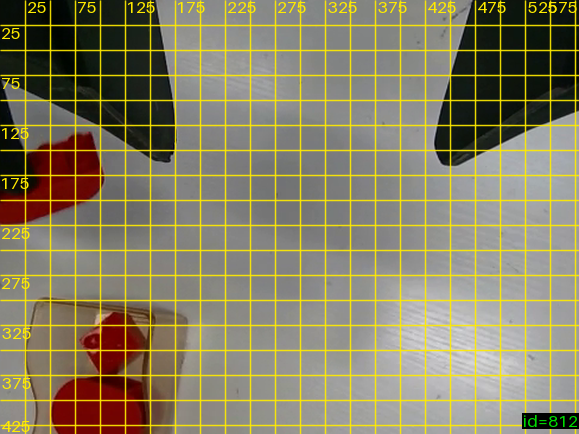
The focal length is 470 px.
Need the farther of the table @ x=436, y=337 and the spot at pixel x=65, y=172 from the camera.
The table @ x=436, y=337.

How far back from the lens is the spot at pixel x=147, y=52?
11cm.

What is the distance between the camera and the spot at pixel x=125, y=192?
37cm.

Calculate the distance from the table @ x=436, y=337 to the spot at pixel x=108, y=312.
23cm.

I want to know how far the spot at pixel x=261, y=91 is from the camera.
37cm.

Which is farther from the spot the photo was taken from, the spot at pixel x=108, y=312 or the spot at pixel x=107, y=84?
The spot at pixel x=108, y=312.

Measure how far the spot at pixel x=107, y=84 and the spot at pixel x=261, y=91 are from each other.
29cm.

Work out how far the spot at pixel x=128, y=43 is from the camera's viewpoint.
10cm.

